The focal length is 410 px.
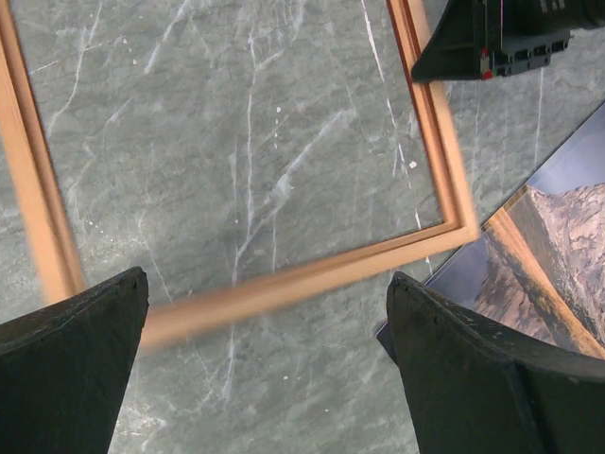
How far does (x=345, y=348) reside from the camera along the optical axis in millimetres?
332

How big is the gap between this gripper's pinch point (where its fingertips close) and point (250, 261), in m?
0.164

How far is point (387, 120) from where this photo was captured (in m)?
0.358

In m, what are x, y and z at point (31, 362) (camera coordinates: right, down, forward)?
(-0.054, 0.027, 0.078)

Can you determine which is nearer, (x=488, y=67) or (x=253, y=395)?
(x=488, y=67)

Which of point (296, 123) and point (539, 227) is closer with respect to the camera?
point (296, 123)

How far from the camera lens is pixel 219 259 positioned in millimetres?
302

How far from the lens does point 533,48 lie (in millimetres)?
280

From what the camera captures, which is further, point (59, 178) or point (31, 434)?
point (59, 178)

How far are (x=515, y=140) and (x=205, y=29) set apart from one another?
0.305m

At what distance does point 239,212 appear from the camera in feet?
1.015

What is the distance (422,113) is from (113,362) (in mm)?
329

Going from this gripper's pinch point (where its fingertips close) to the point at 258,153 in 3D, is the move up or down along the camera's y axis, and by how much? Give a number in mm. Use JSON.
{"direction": "up", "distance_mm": 75}

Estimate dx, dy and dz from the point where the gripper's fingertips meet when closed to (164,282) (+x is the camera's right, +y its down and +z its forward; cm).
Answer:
(-8.6, 2.1, 13.9)

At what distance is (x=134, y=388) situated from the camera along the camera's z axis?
10.91 inches

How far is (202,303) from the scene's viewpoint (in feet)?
0.971

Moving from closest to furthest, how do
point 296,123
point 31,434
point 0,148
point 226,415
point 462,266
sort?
point 31,434
point 0,148
point 226,415
point 296,123
point 462,266

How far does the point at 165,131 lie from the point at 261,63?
9.4cm

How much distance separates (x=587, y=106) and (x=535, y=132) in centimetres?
8.1

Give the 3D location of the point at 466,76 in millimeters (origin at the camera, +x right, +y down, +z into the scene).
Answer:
(124, -114, 313)

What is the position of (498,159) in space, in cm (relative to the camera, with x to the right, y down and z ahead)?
(18.7, -6.4, 39.7)

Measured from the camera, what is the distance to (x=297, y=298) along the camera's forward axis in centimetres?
31.7

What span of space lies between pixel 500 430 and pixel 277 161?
269 mm

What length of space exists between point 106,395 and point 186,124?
228 mm

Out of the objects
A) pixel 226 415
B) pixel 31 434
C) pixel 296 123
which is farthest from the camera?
pixel 296 123

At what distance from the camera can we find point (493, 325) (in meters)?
0.097

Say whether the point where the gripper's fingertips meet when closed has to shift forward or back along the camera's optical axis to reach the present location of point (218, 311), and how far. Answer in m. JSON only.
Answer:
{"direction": "forward", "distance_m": 0.151}
